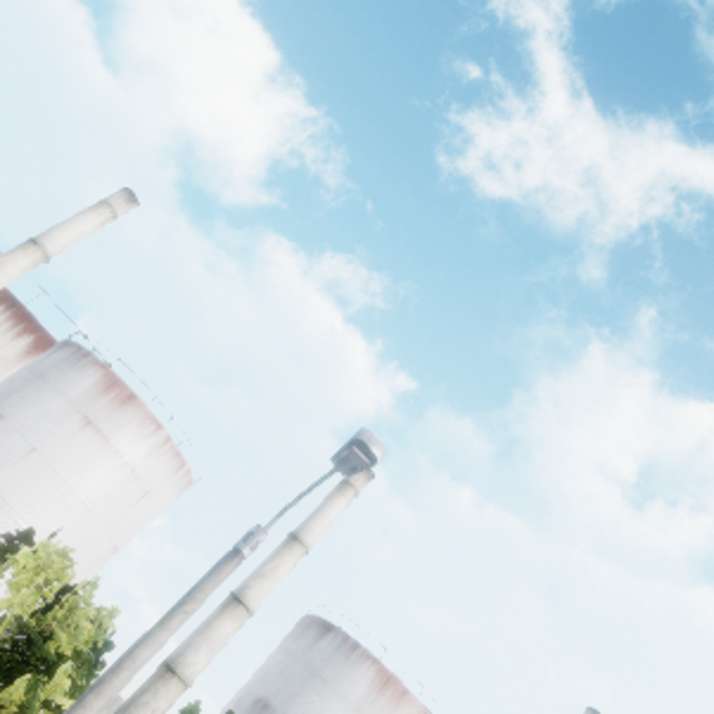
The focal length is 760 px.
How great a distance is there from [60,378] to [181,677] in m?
18.7

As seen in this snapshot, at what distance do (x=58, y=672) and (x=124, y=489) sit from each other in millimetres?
30639

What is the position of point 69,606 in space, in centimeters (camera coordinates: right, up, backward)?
(-691, -599, -2299)

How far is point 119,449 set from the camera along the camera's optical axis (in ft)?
167

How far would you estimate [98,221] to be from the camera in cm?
5354

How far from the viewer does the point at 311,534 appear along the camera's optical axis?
54.7 meters

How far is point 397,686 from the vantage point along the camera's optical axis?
52.3 meters

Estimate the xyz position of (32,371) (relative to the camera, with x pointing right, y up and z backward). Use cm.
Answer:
(-1913, -7, -5298)

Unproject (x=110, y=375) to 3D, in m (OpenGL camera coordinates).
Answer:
(-14.35, -0.45, -51.84)

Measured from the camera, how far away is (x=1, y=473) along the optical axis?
4877 centimetres

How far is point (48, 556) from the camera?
2311 cm

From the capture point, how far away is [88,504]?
5046 centimetres

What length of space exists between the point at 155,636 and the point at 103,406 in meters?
41.1

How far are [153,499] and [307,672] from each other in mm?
14458

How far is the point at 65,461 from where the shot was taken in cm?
4976

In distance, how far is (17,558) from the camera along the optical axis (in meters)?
23.2

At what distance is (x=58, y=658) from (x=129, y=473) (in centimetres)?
2861
